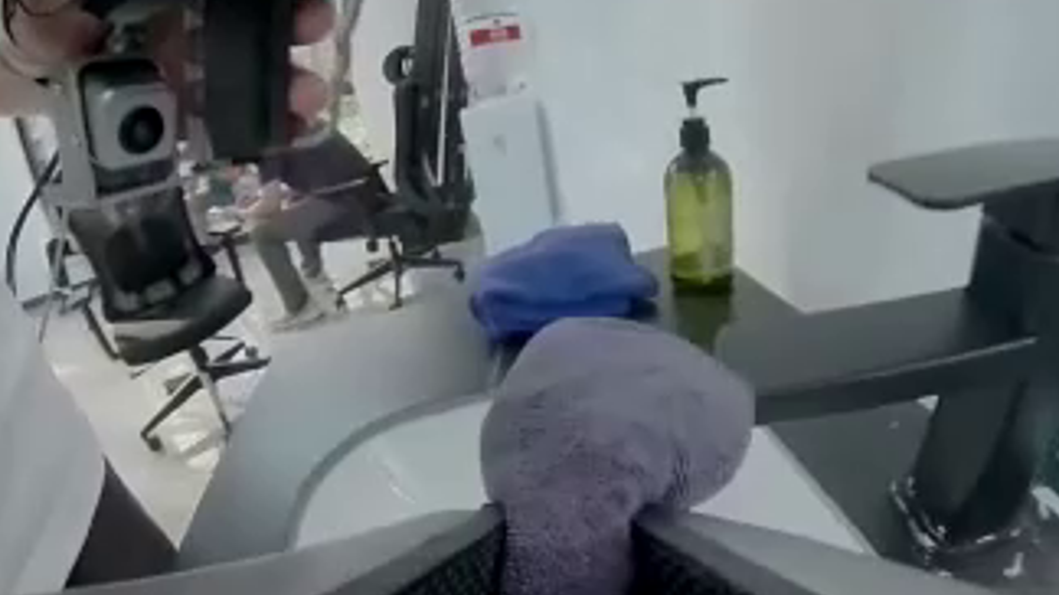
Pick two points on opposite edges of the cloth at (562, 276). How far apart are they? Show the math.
True size ≈ 15.0 cm
Opposite edges: (472, 295), (636, 262)
Apparent size = √((636 − 472)² + (295 − 262)²) = 167 px
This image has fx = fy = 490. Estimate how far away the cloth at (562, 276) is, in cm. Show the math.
Distance = focal length × true size ÷ apparent size = 490 × 15.0 ÷ 167 = 44.0 cm
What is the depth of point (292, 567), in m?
0.070
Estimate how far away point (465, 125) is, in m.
1.751
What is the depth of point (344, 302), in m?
2.341
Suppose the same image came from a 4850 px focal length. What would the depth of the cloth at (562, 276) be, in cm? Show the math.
Distance = focal length × true size ÷ apparent size = 4850 × 15.0 ÷ 167 = 435.6 cm
